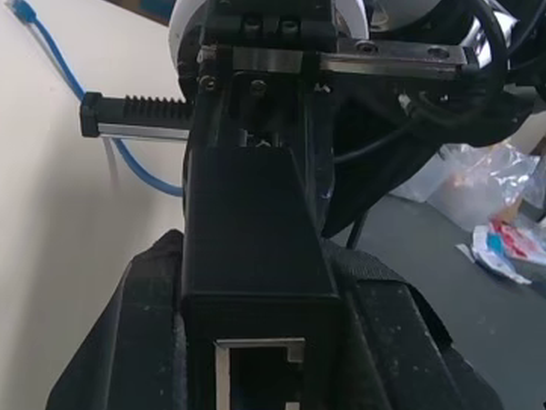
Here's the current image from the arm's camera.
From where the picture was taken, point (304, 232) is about 0.085m away.
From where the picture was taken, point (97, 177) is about 0.329m away.
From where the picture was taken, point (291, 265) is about 0.077m away.
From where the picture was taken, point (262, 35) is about 0.167m away.
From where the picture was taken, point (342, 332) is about 0.074m away.
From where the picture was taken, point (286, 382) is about 0.075m away.
